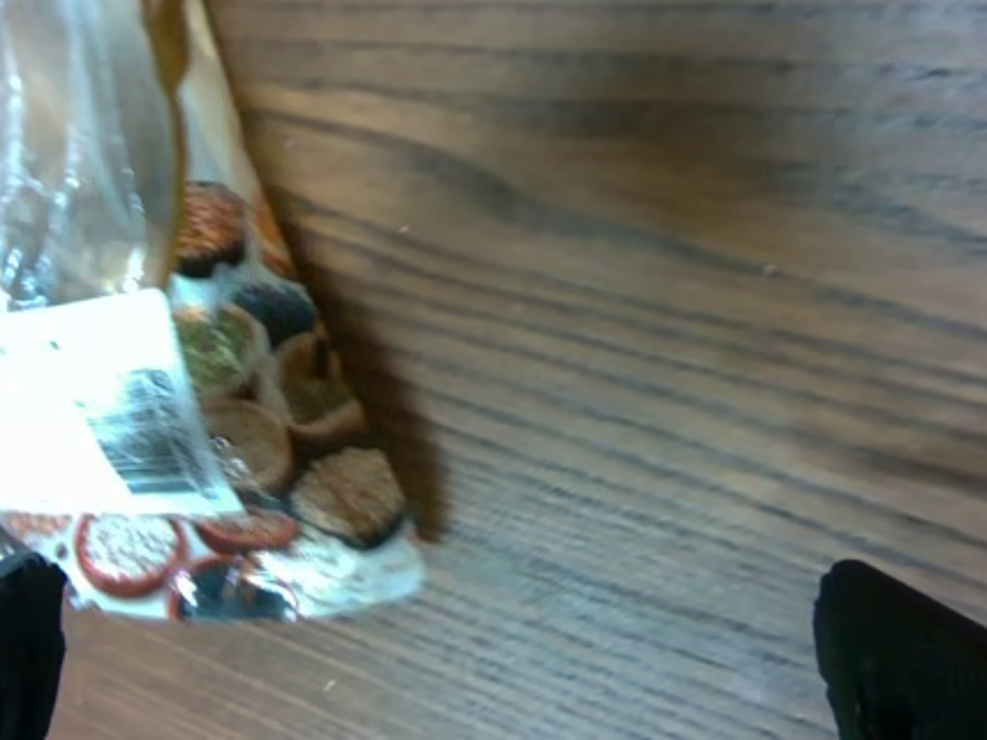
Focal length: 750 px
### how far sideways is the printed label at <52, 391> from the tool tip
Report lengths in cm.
left: 7.1

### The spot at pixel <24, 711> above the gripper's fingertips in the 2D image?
no

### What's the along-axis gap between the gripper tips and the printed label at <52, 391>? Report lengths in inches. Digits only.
1.6

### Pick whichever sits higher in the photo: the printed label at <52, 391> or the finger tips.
the printed label at <52, 391>

